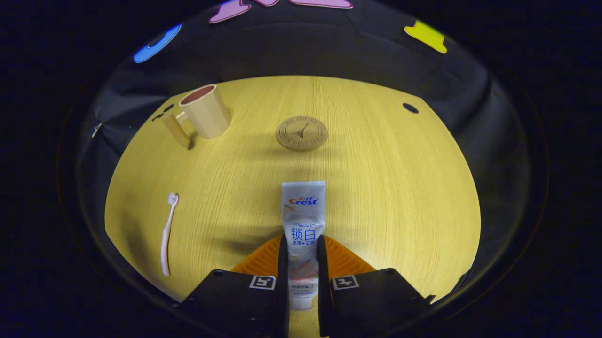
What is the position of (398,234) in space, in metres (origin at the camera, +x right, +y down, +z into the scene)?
(0.140, 0.100, 0.169)

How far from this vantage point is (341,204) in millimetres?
198

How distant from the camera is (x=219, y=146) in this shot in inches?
10.21

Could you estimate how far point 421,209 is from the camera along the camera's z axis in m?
0.185

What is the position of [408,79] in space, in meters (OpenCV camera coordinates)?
(0.384, -0.382, 0.332)

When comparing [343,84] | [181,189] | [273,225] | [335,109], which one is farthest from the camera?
[343,84]

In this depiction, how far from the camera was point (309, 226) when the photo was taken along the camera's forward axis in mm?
130

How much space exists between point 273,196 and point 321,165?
0.090 m

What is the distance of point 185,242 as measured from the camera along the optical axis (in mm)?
161

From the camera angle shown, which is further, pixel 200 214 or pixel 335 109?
pixel 335 109

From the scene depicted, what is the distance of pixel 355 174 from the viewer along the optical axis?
22.2 cm

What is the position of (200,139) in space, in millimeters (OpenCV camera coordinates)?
(-224, -85, 273)

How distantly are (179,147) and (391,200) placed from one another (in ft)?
1.450

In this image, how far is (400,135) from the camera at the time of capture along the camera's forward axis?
269 millimetres

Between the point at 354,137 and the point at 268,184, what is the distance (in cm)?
18.0

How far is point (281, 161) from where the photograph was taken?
9.35 inches

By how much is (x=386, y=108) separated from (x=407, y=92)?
0.259 metres

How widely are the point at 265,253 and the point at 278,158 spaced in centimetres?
17.0

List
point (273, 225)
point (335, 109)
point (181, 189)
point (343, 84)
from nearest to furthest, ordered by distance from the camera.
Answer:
point (273, 225)
point (181, 189)
point (335, 109)
point (343, 84)

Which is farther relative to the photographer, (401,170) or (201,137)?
(201,137)

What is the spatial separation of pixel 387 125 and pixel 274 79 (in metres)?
0.390

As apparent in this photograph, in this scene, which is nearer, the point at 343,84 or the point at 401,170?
the point at 401,170

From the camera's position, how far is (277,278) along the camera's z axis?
70 millimetres
